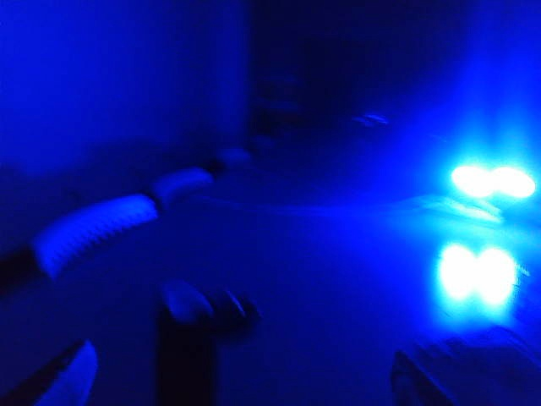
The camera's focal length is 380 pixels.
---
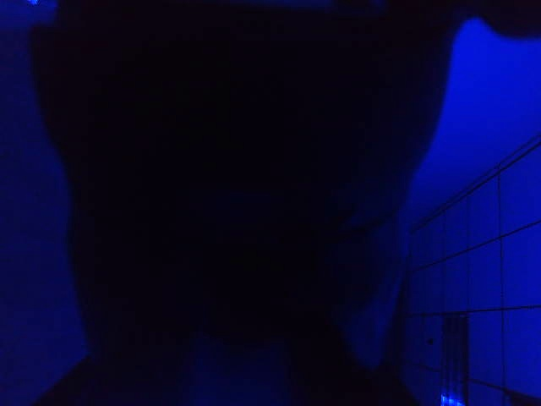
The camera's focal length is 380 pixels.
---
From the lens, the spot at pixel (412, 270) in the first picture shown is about 1016 millimeters away.
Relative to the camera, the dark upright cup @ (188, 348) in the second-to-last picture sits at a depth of 371 millimeters.
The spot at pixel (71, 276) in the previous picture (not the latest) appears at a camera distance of 897 millimeters.
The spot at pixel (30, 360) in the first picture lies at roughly 611 millimeters from the camera.
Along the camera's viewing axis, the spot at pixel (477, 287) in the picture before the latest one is 937 millimeters out.
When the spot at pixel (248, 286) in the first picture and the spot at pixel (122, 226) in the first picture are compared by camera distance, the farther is the spot at pixel (122, 226) in the first picture.
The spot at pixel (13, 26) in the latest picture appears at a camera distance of 365 millimeters.
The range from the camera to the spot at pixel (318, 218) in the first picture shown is 1409 millimeters.
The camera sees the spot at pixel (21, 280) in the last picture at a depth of 420 millimeters.
